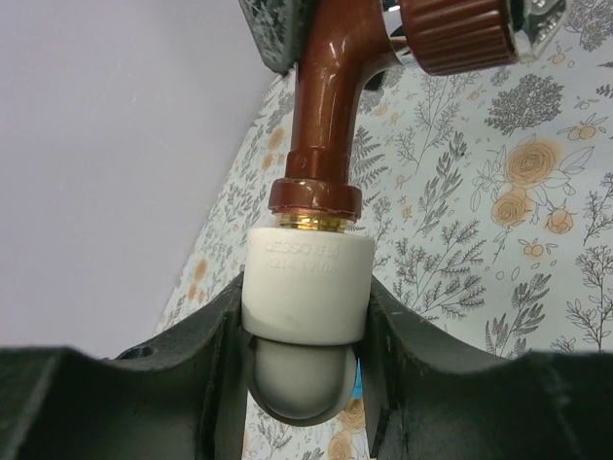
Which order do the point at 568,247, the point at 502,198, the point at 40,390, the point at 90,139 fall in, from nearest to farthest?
1. the point at 40,390
2. the point at 568,247
3. the point at 502,198
4. the point at 90,139

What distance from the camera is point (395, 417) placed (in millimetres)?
72

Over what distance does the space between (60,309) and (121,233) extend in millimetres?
154

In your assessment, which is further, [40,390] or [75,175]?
[75,175]

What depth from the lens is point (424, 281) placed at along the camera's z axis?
33.9cm

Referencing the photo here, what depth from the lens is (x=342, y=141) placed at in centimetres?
10.8

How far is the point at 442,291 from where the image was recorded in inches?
12.74

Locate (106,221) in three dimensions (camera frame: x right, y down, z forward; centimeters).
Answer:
(-33.1, -1.4, 63.3)

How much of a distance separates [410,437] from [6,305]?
0.705 m

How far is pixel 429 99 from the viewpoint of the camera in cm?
41.0

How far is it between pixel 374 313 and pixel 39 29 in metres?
0.648

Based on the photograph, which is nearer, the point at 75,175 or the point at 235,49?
the point at 75,175

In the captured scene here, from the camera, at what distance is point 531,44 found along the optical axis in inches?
3.49

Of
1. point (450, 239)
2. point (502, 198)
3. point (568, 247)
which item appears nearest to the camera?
point (568, 247)

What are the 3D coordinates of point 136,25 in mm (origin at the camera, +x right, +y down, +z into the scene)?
(-262, -316, 588)

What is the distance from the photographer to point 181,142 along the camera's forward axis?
26.34 inches

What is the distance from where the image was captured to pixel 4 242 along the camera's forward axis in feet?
1.843

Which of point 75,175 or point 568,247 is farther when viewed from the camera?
point 75,175

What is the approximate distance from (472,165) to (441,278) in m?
0.107

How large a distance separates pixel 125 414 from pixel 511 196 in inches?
12.83

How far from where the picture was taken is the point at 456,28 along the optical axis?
8.9 centimetres

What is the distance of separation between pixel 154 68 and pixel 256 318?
0.634 meters

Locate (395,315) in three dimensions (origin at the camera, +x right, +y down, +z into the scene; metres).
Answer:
(0.023, 0.022, 0.096)
